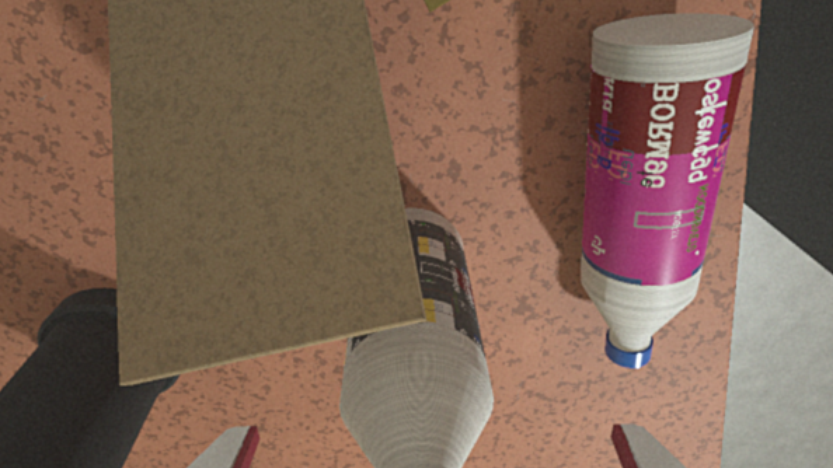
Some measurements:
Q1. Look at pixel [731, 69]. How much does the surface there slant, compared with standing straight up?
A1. around 63 degrees

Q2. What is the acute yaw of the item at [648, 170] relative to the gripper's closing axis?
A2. around 84 degrees

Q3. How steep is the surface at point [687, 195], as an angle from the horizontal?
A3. around 7 degrees

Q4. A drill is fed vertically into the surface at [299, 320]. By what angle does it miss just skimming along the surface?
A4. around 42 degrees

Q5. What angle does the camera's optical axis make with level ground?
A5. around 59 degrees

